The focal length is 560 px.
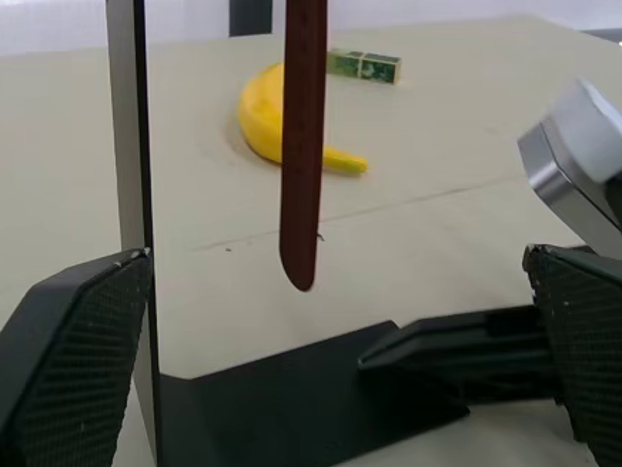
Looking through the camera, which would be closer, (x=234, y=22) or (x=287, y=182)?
(x=287, y=182)

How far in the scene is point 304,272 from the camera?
154mm

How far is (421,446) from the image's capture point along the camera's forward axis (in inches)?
8.61

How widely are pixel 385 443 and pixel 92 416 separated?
161 mm

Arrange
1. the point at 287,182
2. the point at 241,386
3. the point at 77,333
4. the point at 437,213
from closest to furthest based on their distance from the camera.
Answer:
1. the point at 77,333
2. the point at 287,182
3. the point at 241,386
4. the point at 437,213

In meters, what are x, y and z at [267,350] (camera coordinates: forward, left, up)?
(0.257, 0.020, -0.053)

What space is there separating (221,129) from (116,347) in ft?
1.261

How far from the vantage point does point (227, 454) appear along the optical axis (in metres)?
0.205

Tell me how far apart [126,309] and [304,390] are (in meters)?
0.153

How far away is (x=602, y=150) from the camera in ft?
0.474

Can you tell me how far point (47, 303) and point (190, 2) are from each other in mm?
763

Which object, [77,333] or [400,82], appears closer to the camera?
[77,333]

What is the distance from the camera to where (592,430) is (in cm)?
8.5

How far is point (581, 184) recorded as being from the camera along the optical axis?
0.148 metres

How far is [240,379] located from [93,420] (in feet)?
0.535

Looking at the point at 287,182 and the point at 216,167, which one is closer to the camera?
the point at 287,182

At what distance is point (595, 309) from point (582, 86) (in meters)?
0.097

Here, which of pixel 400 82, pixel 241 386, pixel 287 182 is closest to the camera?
pixel 287 182

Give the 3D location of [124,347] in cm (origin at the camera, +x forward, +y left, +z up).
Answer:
(8.8, 2.9, -1.8)

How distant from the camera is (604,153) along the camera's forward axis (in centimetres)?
14.4

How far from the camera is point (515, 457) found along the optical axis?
0.217 m

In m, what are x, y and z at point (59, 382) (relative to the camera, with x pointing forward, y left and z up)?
(0.065, 0.029, -0.017)

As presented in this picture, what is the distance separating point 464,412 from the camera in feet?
0.746
